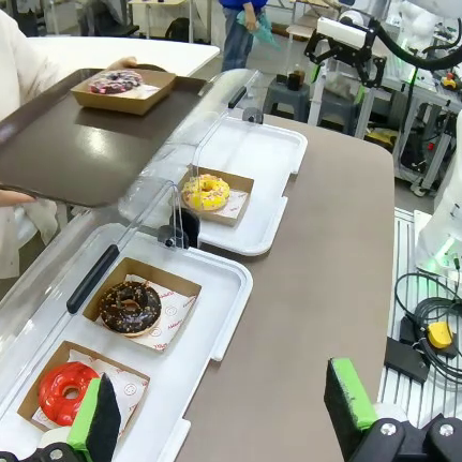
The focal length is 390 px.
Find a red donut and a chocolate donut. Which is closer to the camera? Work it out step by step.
Red donut: at (71, 375), depth ≈ 49.5 cm
Chocolate donut: at (130, 306), depth ≈ 58.0 cm
Comparison: 49.5 < 58.0
Closer to the camera: red donut
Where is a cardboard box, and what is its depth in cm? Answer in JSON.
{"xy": [139, 106], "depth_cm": 57.0}
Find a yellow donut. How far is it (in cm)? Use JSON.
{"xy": [204, 192], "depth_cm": 75.3}
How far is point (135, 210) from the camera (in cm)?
49.0
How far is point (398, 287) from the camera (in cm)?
82.2
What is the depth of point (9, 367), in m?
0.343
